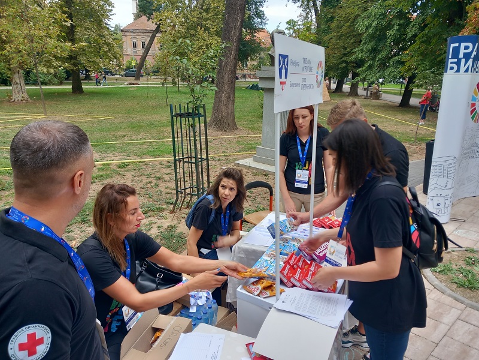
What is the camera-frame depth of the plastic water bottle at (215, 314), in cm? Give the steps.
Edge pixels: (214, 299), (214, 325)
Physical size parallel to the image plane ≈ 20.2 cm
Size in the image = 325 - 299 = 26 px
Focal length ≈ 330 px
Depth = focal length * physical size / size in the image = 330 * 20.2 / 26 = 256.4 cm
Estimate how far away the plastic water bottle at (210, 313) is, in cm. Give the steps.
Edge pixels: (209, 302), (212, 325)
Physical size parallel to the image plane ≈ 17.4 cm
Size in the image = sqrt((212 - 209)^2 + (325 - 302)^2) = 23 px
Depth = focal length * physical size / size in the image = 330 * 17.4 / 23 = 249.7 cm
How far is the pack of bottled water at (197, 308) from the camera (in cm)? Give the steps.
Edge pixels: (177, 315), (217, 315)
Physical size parallel to the image plane ≈ 29.5 cm
Size in the image = 217 - 177 = 40 px
Depth = focal length * physical size / size in the image = 330 * 29.5 / 40 = 243.4 cm
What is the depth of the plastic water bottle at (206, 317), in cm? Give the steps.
Edge pixels: (206, 309), (207, 324)
Physical size parallel to the image plane ≈ 10.8 cm
Size in the image = sqrt((207 - 206)^2 + (324 - 309)^2) = 15 px
Depth = focal length * physical size / size in the image = 330 * 10.8 / 15 = 237.6 cm
